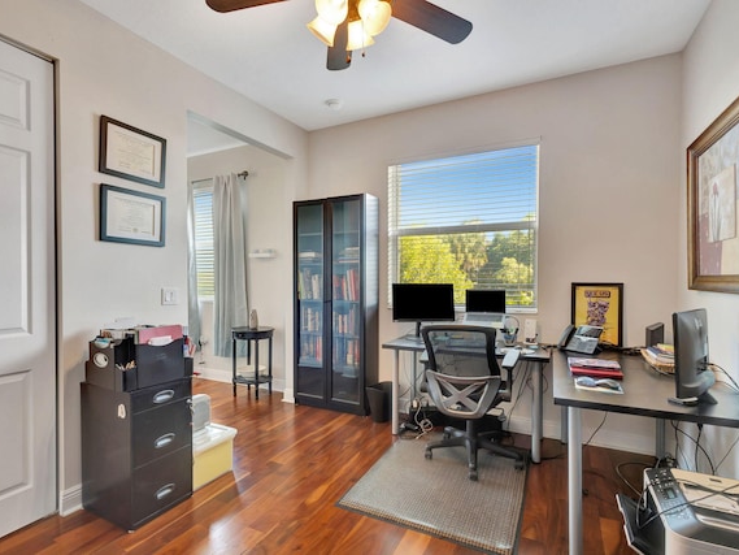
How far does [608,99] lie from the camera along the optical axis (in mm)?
2774

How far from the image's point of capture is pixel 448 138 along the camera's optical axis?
332 cm

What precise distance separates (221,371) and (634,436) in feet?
13.3

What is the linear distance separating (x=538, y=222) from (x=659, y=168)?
2.68 ft

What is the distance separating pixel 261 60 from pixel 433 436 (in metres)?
3.05

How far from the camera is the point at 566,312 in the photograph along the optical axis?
2905mm

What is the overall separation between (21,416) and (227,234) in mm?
2715

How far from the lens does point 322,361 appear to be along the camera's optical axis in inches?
143

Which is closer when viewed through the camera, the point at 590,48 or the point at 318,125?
the point at 590,48

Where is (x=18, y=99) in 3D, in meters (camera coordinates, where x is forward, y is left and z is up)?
(1.82, 1.74, 0.88)

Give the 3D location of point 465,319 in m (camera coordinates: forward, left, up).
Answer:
(3.03, -0.76, -0.33)

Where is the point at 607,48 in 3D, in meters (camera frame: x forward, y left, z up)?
(2.53, -1.56, 1.50)

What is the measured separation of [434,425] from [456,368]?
943 millimetres

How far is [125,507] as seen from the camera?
184cm

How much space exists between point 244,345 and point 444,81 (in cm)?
334

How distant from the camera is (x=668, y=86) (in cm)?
262

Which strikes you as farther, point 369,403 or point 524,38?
point 369,403

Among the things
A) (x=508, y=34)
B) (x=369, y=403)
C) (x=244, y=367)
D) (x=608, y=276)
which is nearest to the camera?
(x=508, y=34)

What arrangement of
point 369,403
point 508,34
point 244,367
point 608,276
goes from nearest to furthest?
point 508,34 → point 608,276 → point 369,403 → point 244,367

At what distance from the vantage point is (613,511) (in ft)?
6.71

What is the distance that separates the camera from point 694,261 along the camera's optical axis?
219cm

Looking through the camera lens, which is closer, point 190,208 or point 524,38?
point 524,38

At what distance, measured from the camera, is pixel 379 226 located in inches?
143
